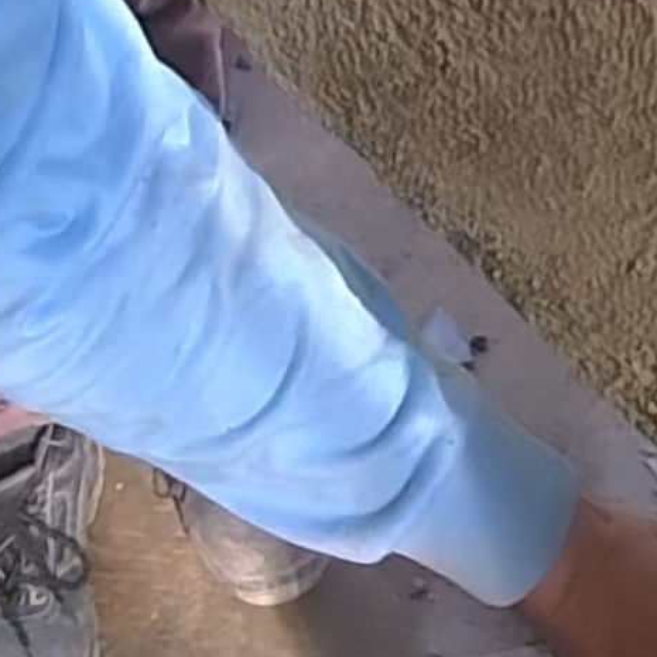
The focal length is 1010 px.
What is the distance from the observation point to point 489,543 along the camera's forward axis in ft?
1.084

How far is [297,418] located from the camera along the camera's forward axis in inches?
12.22

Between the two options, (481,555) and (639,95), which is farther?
(481,555)

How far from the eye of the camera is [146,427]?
1.049 ft

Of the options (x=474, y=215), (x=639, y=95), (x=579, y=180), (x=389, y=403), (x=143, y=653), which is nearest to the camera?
(x=639, y=95)

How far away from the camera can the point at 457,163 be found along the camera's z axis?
0.685 feet

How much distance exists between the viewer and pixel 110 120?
30.7 cm

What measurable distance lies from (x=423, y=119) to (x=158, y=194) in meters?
0.119

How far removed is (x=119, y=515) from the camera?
0.886 meters

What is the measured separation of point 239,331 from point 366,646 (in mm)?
545

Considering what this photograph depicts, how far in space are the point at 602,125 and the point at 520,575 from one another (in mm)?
194

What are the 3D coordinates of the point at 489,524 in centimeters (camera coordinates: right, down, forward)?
(5.3, 6.5, 33.2)

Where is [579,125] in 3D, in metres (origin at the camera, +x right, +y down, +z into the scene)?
(0.043, -0.034, 0.174)

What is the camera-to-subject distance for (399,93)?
213 mm

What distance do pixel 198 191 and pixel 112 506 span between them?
2.058ft

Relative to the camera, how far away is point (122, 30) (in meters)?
0.309

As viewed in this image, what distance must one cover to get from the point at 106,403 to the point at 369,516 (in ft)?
0.304

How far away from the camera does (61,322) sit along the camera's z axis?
11.59 inches

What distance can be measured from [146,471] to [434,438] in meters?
0.630

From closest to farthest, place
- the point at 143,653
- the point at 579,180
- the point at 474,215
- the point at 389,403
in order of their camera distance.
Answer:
the point at 579,180, the point at 474,215, the point at 389,403, the point at 143,653

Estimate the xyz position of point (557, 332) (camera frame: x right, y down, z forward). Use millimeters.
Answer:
(47, 1, 208)

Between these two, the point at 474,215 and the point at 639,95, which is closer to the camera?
the point at 639,95

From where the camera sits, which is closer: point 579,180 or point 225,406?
point 579,180
